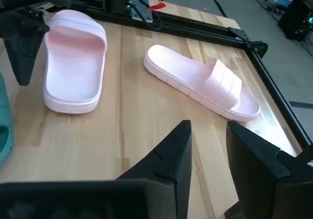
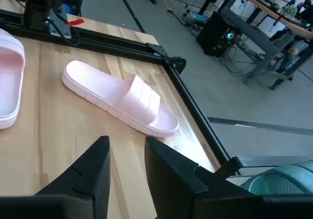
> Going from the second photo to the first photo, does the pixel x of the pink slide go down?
No.
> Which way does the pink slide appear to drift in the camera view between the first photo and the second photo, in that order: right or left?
Left.
